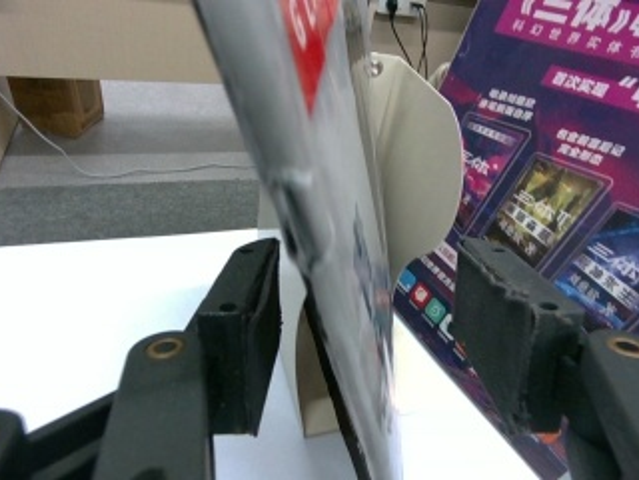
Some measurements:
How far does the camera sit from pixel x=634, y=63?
Around 0.189 metres.
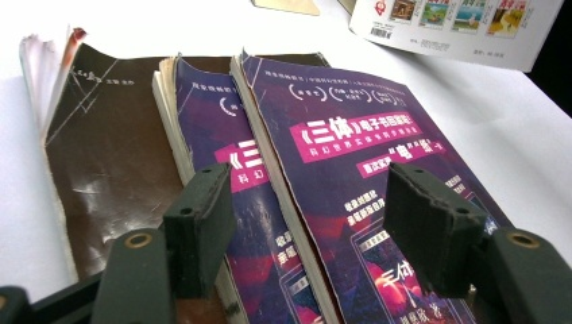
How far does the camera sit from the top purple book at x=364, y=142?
Around 0.192 metres.
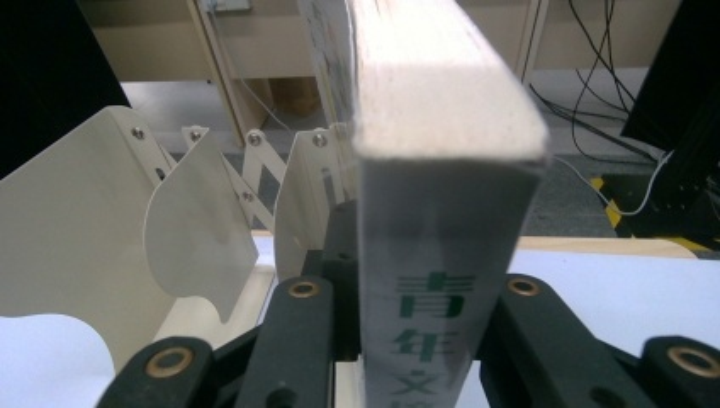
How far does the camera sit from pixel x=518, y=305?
Around 0.069 metres.
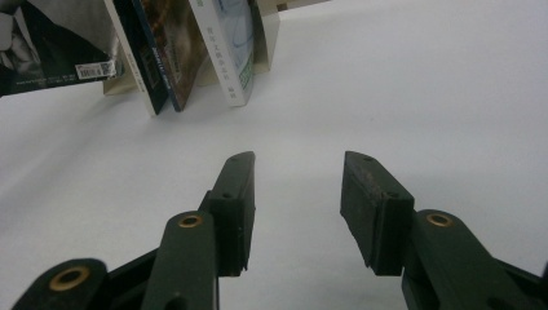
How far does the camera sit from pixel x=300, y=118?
Around 0.219 metres.
